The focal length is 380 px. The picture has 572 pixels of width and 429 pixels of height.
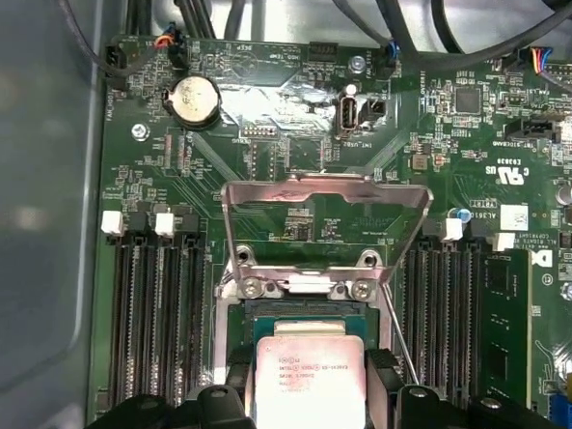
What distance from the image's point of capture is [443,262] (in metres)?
0.17

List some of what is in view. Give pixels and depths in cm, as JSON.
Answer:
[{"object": "open socket", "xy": [308, 313], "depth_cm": 15.5}, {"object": "cpu", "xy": [306, 389], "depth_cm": 14.4}]

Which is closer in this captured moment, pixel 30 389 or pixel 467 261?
pixel 30 389

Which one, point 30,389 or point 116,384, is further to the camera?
point 116,384

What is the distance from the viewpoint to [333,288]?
164 millimetres

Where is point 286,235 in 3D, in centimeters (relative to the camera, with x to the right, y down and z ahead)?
(0.0, 0.9, 16.8)

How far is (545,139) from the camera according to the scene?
17.5cm

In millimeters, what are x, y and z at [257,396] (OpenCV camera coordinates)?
(-11, 69, 144)

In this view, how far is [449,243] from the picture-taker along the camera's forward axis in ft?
0.52

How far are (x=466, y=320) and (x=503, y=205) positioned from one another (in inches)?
2.15

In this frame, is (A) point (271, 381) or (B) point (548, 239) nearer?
(A) point (271, 381)

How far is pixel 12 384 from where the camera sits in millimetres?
117

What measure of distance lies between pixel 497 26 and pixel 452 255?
12.1 cm

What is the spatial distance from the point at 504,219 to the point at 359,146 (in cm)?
7.5

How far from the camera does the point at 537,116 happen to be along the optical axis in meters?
0.17

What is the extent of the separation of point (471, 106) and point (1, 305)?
19.5 centimetres

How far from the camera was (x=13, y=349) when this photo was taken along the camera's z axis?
0.12m

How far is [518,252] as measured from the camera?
0.14 metres
